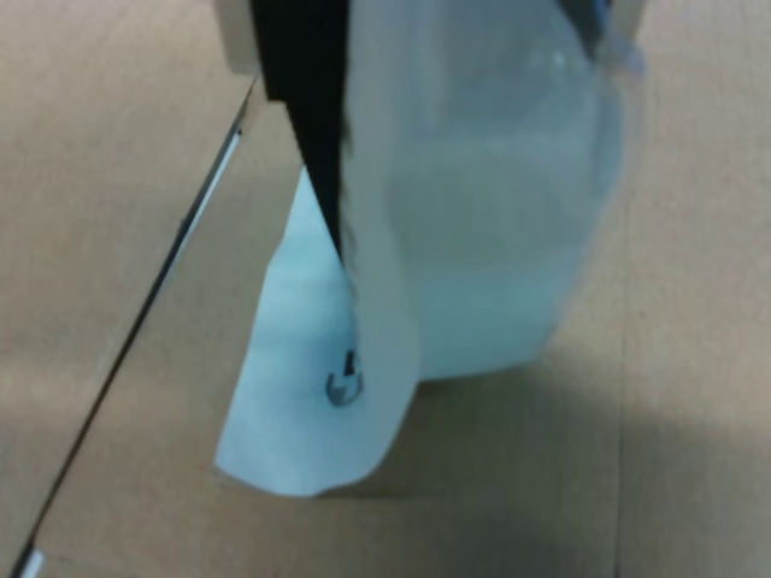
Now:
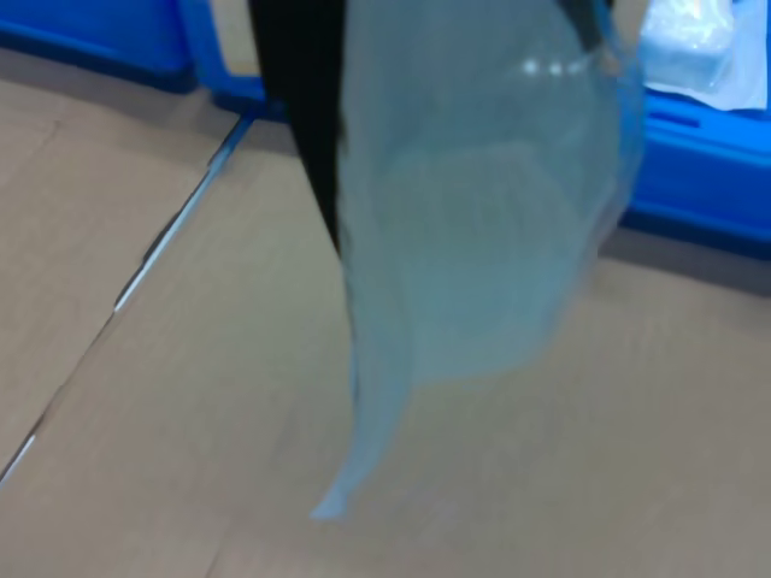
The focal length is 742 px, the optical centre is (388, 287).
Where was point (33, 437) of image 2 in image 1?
[232, 142]
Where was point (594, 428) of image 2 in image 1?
out of view
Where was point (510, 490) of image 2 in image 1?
out of view
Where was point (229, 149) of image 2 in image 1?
out of view
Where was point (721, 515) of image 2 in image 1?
out of view
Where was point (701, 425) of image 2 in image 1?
out of view
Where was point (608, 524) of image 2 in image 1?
out of view
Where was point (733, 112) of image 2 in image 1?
out of view
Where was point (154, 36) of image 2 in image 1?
out of view
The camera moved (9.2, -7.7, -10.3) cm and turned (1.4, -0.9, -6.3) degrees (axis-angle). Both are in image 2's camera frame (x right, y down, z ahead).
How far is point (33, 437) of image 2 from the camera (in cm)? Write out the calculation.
Match in image 1: (232, 142)
Lens distortion: small
Without the rotation = (232, 142) rotated by (-1.4, 0.9, 6.3) degrees = (261, 146)
Disparity in y = 146 - 437 = -291 px
Pixels from centre = 146 - 287 = -141 px
Depth = (focal length × move down - pixels from centre × move ahead) / disparity = (742 × (-7.7) - (-141) × (-10.3)) / (-291) = (-5713.4 - 1452.3) / (-291) = -7165.7 / (-291) = 24.6 cm
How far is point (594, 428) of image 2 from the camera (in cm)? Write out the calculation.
Match in image 1: out of view, so can't triangulate
Depth ≈ 26.6 cm
